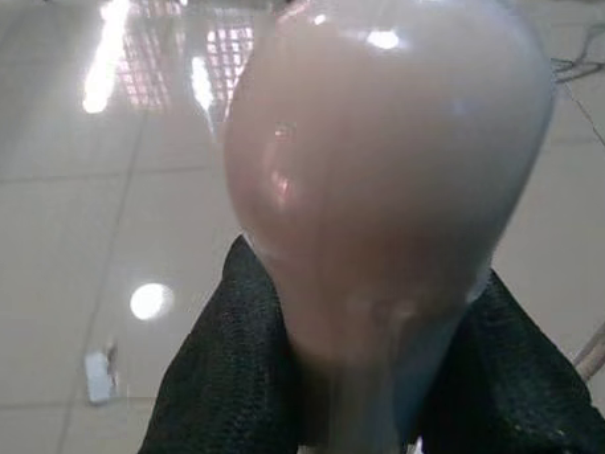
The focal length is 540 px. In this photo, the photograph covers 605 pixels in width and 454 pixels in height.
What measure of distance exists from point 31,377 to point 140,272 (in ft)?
0.769

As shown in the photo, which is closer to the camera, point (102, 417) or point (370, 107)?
point (370, 107)

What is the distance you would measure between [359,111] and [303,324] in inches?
0.99

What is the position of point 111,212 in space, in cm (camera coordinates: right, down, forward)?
(-37.3, -2.8, 105.2)

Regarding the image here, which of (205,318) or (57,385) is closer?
(205,318)

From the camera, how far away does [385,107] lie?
0.061m

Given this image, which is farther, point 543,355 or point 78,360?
point 78,360

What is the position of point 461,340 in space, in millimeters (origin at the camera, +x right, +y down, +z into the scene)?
(21, 15, 71)

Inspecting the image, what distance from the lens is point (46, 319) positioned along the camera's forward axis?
2.937 ft

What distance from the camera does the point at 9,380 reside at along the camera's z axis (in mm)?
832

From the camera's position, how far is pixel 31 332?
88.2 centimetres

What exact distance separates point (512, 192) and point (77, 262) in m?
1.004

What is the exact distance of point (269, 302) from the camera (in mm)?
68

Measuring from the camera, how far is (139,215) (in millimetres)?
1046

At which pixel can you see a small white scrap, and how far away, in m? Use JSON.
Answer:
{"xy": [98, 372], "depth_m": 0.834}

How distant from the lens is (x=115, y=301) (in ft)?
2.996

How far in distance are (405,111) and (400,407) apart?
0.035 meters

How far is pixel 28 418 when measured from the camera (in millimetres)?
795
